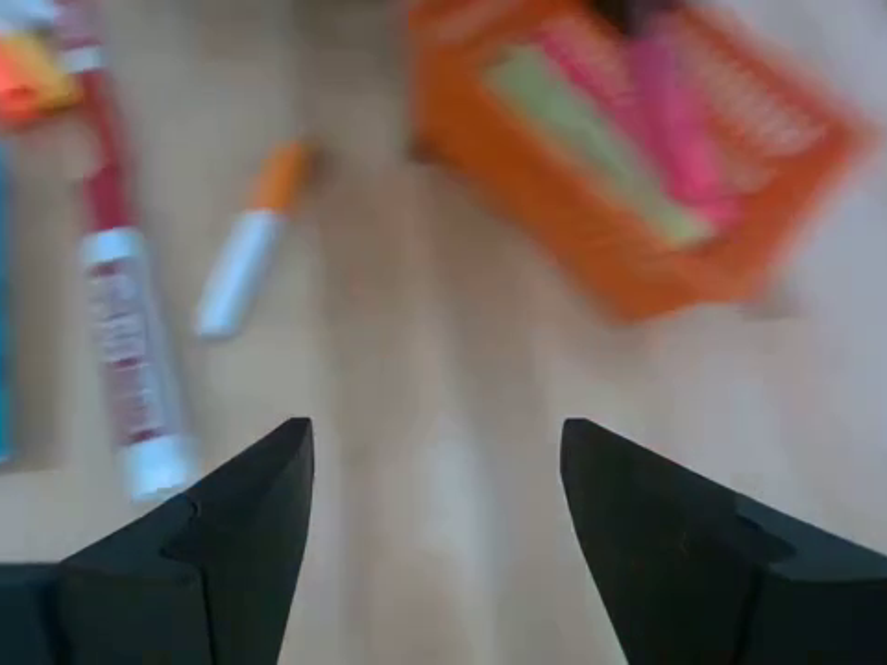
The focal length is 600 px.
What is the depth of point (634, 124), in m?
0.256
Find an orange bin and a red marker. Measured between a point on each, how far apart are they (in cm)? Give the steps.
Orange bin: at (791, 139), depth ~ 24.1 cm
Red marker: at (159, 442), depth ~ 18.6 cm
Offset in the image plane ~ 26.1 cm
Depth offset = 24.1 - 18.6 = 5.5 cm
Distance = sqrt(offset in the image plane**2 + depth offset**2) = sqrt(26.1**2 + 5.5**2) = 26.7 cm
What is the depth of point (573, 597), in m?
0.197
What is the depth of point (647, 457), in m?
0.087
